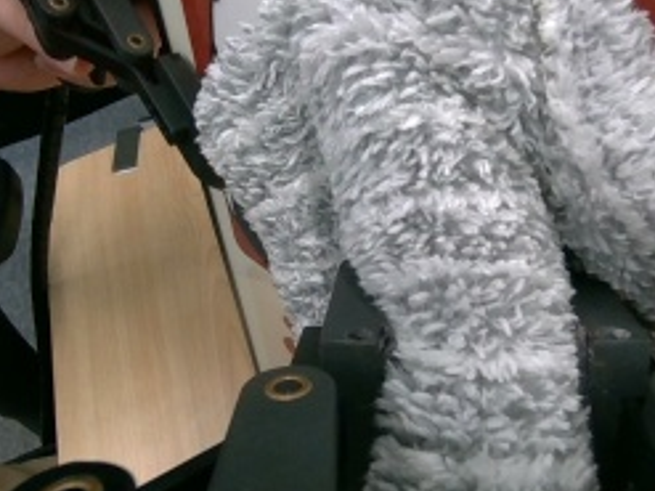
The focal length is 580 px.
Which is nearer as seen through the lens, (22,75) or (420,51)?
(420,51)

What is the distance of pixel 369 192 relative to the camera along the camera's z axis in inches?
3.29

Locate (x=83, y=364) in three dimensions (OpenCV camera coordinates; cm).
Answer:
(-16.6, 8.3, 42.1)

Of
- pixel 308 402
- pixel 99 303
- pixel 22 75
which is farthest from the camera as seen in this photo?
pixel 99 303

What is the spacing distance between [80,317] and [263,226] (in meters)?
0.37

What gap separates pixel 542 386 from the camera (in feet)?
0.23

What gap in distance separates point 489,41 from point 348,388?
53 mm

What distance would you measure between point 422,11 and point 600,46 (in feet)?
0.09

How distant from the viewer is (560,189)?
0.08m

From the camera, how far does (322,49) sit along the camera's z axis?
88mm

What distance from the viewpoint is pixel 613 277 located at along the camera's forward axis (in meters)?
0.08

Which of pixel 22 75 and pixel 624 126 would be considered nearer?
pixel 624 126

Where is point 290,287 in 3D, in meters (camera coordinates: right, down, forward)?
(-0.007, 0.008, 0.115)

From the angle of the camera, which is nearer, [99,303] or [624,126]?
[624,126]

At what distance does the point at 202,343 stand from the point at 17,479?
0.465ft

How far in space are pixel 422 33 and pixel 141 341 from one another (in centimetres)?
37.5

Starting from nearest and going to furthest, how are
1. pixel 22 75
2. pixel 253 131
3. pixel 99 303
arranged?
pixel 253 131, pixel 22 75, pixel 99 303

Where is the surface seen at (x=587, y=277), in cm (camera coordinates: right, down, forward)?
(4.1, 0.5, 8.6)

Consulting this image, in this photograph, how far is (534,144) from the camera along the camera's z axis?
0.08 metres

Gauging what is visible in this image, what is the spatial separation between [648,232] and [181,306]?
0.38 metres

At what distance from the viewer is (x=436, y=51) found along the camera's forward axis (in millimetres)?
83

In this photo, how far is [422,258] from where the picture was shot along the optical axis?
0.08 metres

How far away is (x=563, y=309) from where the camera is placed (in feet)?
0.25
